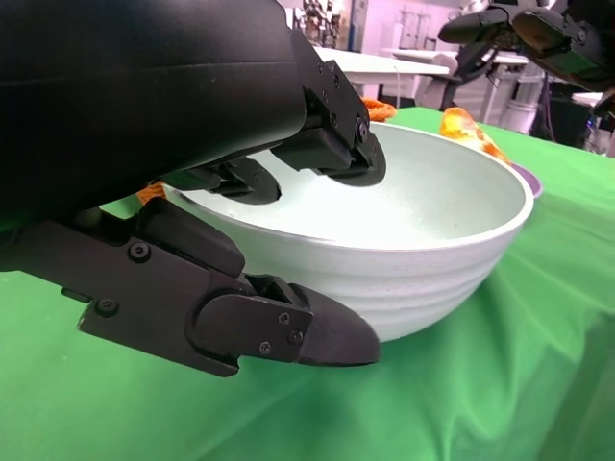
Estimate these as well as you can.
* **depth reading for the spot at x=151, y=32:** 0.066m
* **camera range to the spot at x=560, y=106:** 2.682m
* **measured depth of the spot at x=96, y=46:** 0.061m
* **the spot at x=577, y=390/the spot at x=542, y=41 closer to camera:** the spot at x=577, y=390
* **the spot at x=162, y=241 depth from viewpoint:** 0.100m
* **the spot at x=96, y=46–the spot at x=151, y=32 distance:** 0.010m
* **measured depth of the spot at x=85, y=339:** 0.208m
